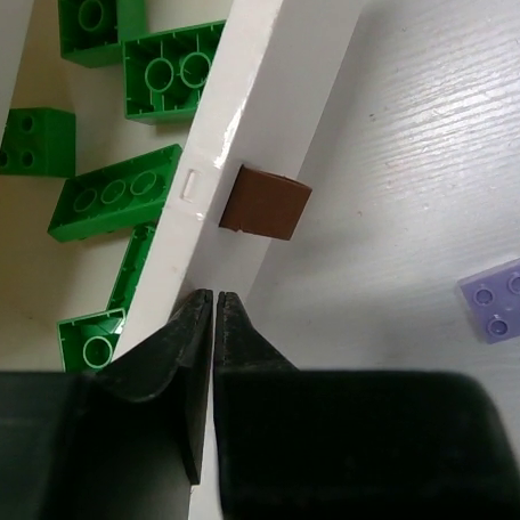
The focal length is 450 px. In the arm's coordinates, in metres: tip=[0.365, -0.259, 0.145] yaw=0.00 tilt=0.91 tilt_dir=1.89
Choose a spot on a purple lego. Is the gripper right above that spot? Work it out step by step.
Purple lego: at (506, 300)
Where the gripper would land: (303, 270)
Offset right in the picture ≈ 0.104 m
Offset up in the picture ≈ -0.010 m
Picture right, in the arm's axes = (cos(yaw), sin(yaw)) = (cos(0.00), sin(0.00)) = (1.000, 0.000)
Picture up, in the arm's axes = (-sin(yaw), cos(yaw)) = (0.000, 1.000)
Move = offset right × picture right + offset up × picture up = 0.104 × (1.000, 0.000) + (-0.010) × (0.000, 1.000) = (0.104, -0.010) m
Target = tip + move = (0.365, -0.259) + (0.104, -0.010) = (0.469, -0.269) m
Distance to move = √(0.104² + (-0.010)²) = 0.104 m
Lined up (within 0.02 m)? 0.104 ≥ 0.02, so no
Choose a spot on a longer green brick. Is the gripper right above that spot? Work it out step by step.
Longer green brick: at (114, 197)
Where the gripper would land: (303, 270)
Offset right in the picture ≈ -0.059 m
Offset up in the picture ≈ 0.038 m
Picture right, in the arm's axes = (cos(yaw), sin(yaw)) = (cos(0.00), sin(0.00)) = (1.000, 0.000)
Picture up, in the arm's axes = (-sin(yaw), cos(yaw)) = (0.000, 1.000)
Move = offset right × picture right + offset up × picture up = -0.059 × (1.000, 0.000) + 0.038 × (0.000, 1.000) = (-0.059, 0.038) m
Target = tip + move = (0.365, -0.259) + (-0.059, 0.038) = (0.306, -0.221) m
Distance to move = √((-0.059)² + 0.038²) = 0.070 m
Lined up (within 0.02 m)? 0.070 ≥ 0.02, so no
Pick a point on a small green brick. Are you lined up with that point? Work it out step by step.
Small green brick: at (38, 143)
Where the gripper would land: (303, 270)
Offset right in the picture ≈ -0.094 m
Offset up in the picture ≈ 0.062 m
Picture right, in the arm's axes = (cos(yaw), sin(yaw)) = (cos(0.00), sin(0.00)) = (1.000, 0.000)
Picture up, in the arm's axes = (-sin(yaw), cos(yaw)) = (0.000, 1.000)
Move = offset right × picture right + offset up × picture up = -0.094 × (1.000, 0.000) + 0.062 × (0.000, 1.000) = (-0.094, 0.062) m
Target = tip + move = (0.365, -0.259) + (-0.094, 0.062) = (0.271, -0.197) m
Distance to move = √((-0.094)² + 0.062²) = 0.113 m
Lined up (within 0.02 m)? 0.113 ≥ 0.02, so no
